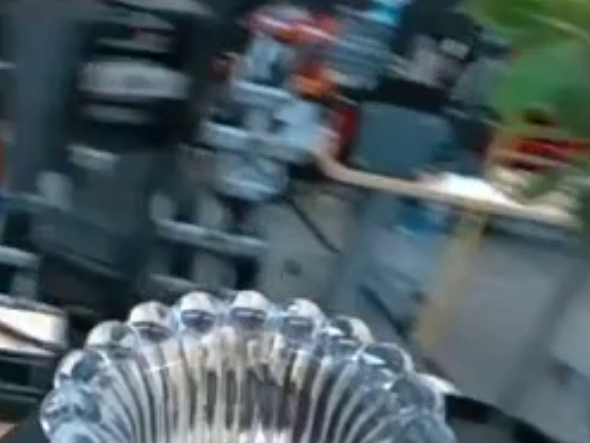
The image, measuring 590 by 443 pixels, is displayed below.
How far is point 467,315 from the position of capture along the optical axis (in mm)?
3664

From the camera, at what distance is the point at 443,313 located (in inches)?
141.98

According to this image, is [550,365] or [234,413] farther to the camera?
[550,365]

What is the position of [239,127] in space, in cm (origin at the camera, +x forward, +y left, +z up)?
(215.1, 16.2, 25.7)

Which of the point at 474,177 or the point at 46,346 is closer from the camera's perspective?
the point at 46,346

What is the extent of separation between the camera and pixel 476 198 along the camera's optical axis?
90.05 inches

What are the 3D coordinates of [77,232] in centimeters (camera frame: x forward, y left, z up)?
(50.2, 14.6, -0.7)

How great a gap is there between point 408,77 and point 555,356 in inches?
65.88

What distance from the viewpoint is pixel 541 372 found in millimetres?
3252

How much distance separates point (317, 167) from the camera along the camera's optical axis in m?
2.249

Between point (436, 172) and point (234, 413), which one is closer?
point (234, 413)

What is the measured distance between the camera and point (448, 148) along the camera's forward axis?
7.861 feet

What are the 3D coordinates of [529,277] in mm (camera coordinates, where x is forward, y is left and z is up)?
(4548, -1242, -316)

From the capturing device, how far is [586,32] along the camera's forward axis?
1.299 feet

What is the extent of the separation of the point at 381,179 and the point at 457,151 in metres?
0.317

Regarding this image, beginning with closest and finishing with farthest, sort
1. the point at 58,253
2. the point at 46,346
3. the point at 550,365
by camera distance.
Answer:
1. the point at 58,253
2. the point at 46,346
3. the point at 550,365

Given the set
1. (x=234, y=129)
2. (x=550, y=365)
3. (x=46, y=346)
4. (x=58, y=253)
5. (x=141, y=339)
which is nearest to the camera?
(x=141, y=339)

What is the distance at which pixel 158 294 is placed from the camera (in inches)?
20.99

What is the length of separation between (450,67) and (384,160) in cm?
32.7

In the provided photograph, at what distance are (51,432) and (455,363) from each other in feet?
10.288

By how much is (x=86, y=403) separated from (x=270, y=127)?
2112mm

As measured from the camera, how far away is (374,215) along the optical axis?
2.735 metres

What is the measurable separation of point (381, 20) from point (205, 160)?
61.6 cm
